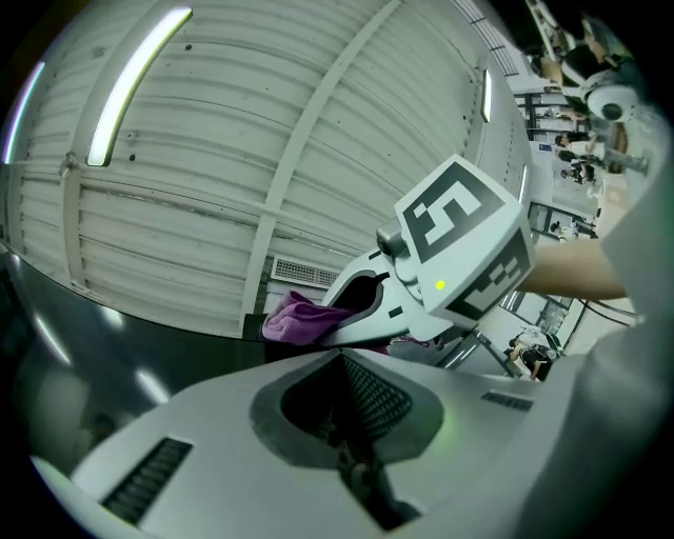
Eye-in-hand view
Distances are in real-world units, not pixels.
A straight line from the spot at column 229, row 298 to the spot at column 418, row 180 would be 223.0 cm long.
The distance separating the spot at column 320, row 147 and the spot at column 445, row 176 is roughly 135.8 cm.
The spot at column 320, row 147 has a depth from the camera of 106.6 cm.
